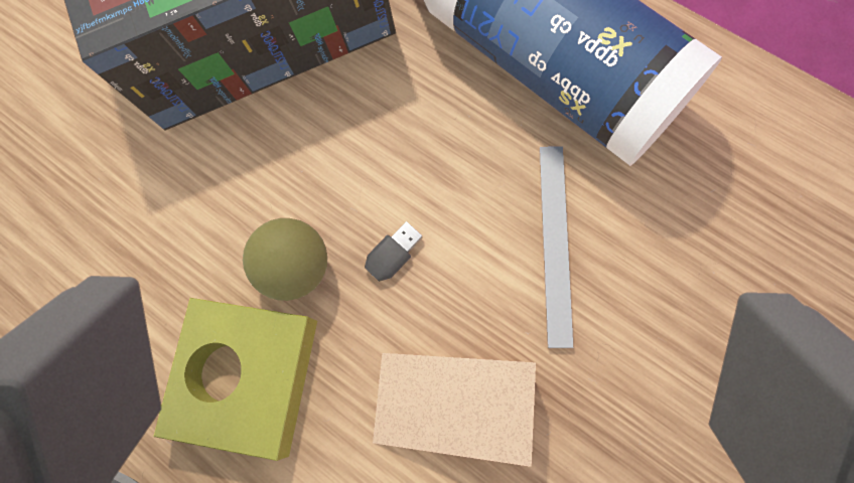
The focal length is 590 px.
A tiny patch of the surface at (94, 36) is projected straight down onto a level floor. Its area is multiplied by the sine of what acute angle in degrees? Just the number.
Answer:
90
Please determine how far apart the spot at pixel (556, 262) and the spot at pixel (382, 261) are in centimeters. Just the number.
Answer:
9.2
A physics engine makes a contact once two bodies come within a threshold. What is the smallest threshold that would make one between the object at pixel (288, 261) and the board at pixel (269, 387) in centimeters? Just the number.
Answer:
0.6
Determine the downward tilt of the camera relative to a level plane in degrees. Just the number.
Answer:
75
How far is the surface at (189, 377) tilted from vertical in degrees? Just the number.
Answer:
1
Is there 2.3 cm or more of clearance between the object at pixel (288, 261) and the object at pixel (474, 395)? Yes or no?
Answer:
Yes.
